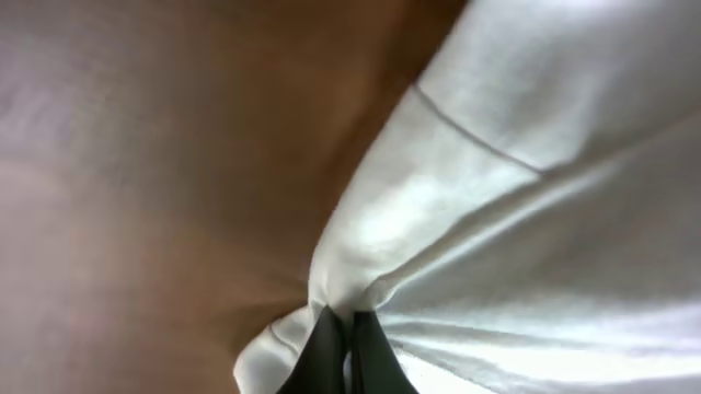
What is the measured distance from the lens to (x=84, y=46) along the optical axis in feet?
0.198

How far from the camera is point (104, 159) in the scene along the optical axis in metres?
0.072

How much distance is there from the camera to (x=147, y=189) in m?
0.076

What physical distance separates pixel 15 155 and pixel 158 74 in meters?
0.037

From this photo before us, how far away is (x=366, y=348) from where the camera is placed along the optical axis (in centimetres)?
6.8

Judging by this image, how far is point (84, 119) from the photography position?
0.067m

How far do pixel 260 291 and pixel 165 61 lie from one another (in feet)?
0.196

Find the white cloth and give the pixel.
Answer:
(362,263)

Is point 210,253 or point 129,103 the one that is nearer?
point 129,103

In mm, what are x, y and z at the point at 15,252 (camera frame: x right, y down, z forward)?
(-81, 13, 85)

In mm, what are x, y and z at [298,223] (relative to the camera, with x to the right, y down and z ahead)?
(-13, 6, 84)

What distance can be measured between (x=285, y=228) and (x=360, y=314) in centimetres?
2.7

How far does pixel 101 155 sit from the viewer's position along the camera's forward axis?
71mm

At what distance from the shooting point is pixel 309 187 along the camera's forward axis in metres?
0.079

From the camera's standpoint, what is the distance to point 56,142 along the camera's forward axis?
70mm

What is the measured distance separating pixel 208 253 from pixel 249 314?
0.024 m

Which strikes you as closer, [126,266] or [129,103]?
[129,103]
